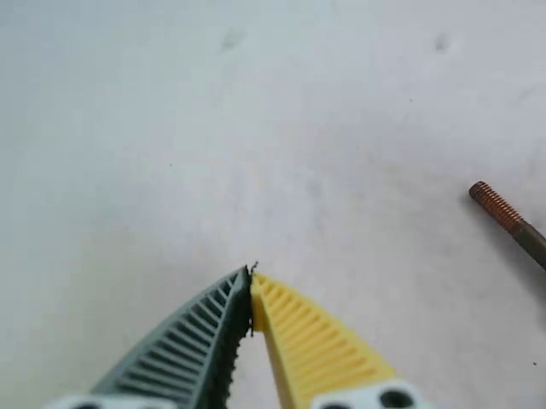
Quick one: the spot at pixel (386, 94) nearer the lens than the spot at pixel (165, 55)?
Yes
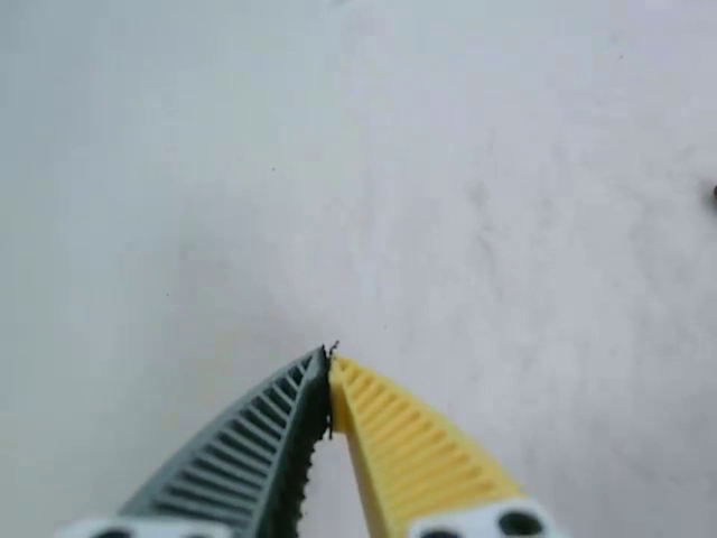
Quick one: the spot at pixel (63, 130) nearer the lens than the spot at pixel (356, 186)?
No
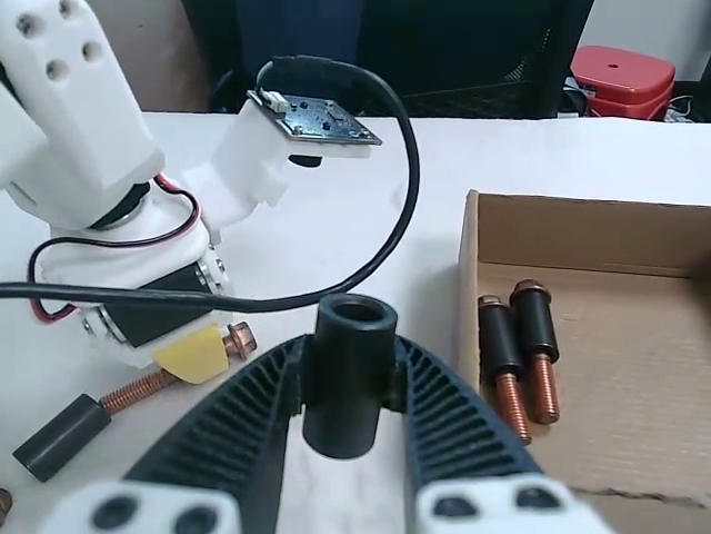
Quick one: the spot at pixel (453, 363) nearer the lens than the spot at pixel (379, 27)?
Yes
